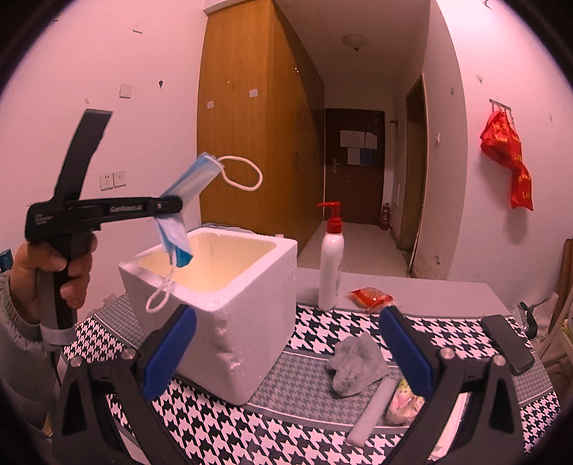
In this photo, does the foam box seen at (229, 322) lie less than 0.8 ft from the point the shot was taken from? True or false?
True.
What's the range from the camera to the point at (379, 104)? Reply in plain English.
The point at (379, 104) sits about 9.7 ft away.
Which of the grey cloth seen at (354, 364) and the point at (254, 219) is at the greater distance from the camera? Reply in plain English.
The point at (254, 219) is further away.
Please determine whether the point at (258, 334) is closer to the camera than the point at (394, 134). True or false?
True.
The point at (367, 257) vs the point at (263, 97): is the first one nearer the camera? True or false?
False.
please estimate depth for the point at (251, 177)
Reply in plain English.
4.7 ft or so.
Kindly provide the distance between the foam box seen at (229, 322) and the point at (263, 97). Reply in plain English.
That's roughly 4.8 ft.
